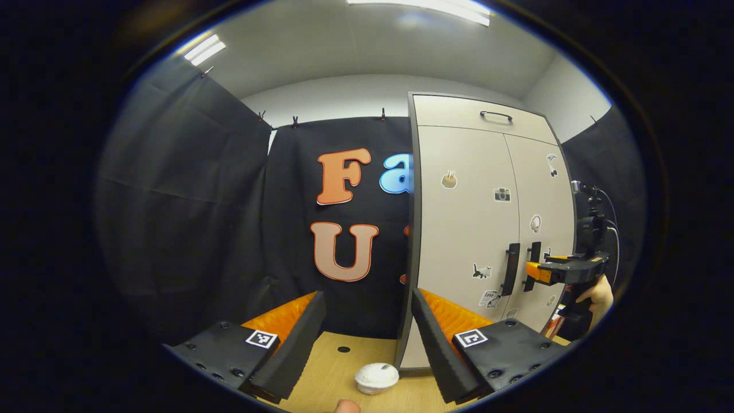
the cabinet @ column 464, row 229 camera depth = 14.6 in.
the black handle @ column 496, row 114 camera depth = 15.3 in.
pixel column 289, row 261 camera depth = 33.5 in.
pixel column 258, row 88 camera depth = 66.1 in.
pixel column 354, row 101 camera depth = 58.0 in.
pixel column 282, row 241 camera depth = 33.3 in.
